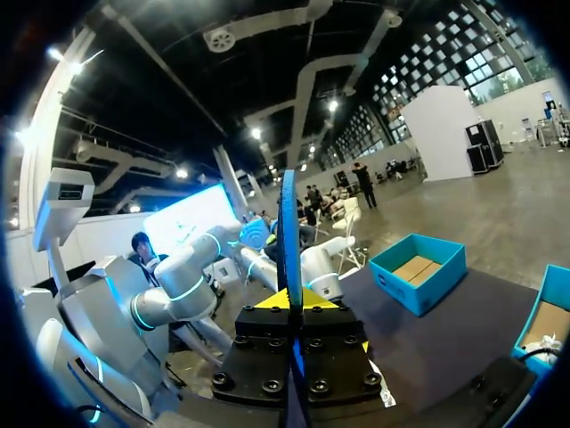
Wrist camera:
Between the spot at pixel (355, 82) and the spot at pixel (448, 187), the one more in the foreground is the spot at pixel (448, 187).
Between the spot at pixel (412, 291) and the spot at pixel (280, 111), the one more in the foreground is the spot at pixel (412, 291).
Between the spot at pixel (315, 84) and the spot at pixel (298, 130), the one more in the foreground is the spot at pixel (315, 84).
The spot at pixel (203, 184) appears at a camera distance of 6.27 m.
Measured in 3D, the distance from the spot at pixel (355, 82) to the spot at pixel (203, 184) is 6.76 m.
